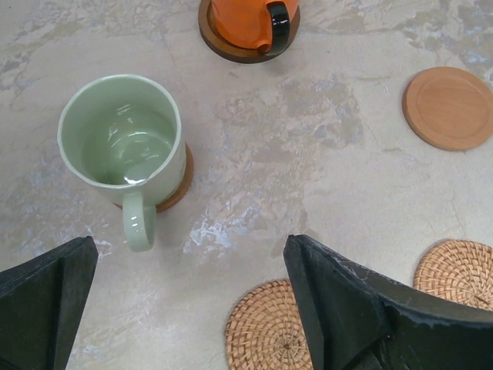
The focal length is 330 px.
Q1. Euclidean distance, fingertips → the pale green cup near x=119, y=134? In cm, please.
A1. 19.7 cm

